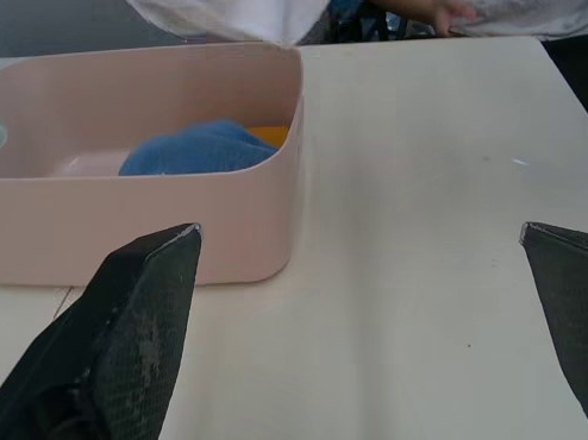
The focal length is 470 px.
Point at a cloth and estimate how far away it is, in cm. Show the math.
Location: (218, 145)
Endpoints: (132, 152), (266, 143)
Apparent size = sqrt((266 - 132)^2 + (152 - 143)^2) = 134 px
True size: about 8.6 cm
Depth = focal length * true size / apparent size = 470 * 8.6 / 134 = 30.2 cm
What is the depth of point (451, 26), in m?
0.907
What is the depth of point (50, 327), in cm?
6.2
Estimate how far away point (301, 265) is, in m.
0.306
